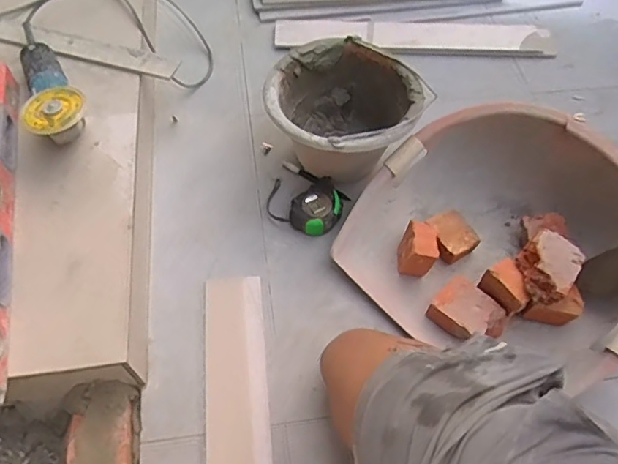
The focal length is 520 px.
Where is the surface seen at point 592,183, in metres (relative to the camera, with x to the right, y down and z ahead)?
(0.443, -0.076, 0.815)

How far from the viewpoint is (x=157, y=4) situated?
108.6 centimetres

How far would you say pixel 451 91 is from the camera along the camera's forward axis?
1.11 m

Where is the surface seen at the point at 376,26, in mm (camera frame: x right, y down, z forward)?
(154, -470, 1189)

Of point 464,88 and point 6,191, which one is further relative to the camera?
point 464,88

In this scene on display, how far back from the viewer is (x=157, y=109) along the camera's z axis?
1.00 m

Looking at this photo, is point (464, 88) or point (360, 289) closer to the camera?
point (360, 289)

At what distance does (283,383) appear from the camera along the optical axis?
0.74 meters

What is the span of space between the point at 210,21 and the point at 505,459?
1.06m

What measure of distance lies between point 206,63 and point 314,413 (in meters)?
0.74

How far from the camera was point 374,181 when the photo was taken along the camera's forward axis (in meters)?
0.85

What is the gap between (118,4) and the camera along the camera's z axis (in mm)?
1008

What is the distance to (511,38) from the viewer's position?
1.18m

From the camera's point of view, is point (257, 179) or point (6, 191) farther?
point (257, 179)

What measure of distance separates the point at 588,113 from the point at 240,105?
2.410 feet

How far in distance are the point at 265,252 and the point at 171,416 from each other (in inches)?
11.46

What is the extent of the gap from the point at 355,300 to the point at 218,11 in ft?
2.54

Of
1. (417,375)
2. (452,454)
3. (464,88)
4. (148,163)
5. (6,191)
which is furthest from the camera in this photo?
(464,88)

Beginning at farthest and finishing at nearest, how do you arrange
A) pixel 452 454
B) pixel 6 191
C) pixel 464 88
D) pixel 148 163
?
pixel 464 88
pixel 148 163
pixel 6 191
pixel 452 454

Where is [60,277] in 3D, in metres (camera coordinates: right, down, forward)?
(-0.348, 0.064, 0.719)

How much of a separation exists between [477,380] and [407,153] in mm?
420

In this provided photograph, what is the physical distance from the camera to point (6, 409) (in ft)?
2.38

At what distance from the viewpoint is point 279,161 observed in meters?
0.96
